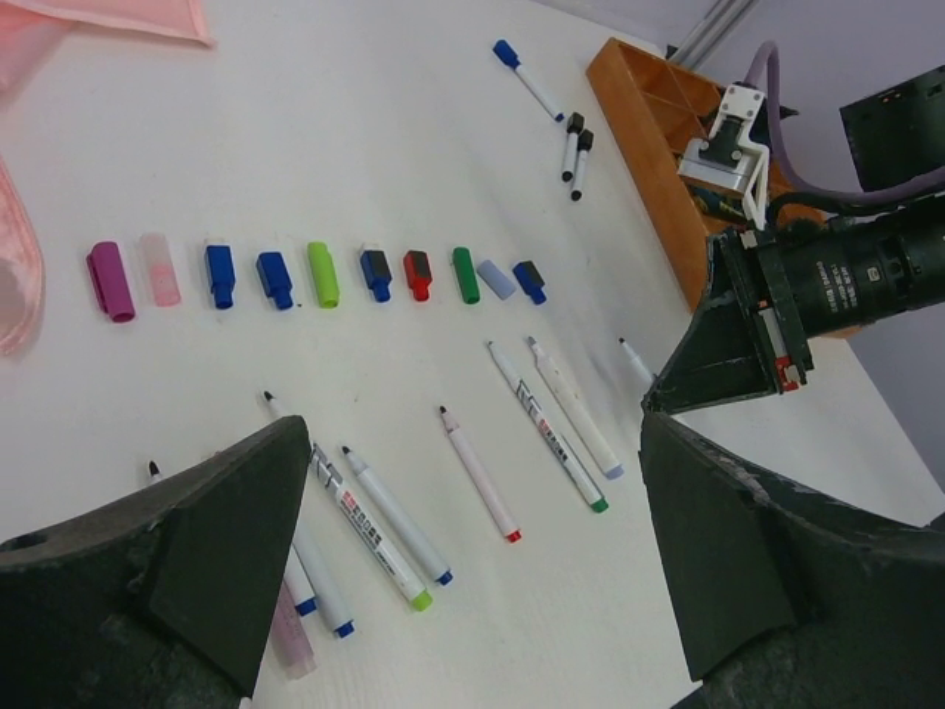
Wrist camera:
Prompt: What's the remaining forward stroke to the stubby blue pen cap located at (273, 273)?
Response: Still 16 cm.

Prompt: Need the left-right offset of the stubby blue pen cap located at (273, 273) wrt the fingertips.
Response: About 11 cm to the left.

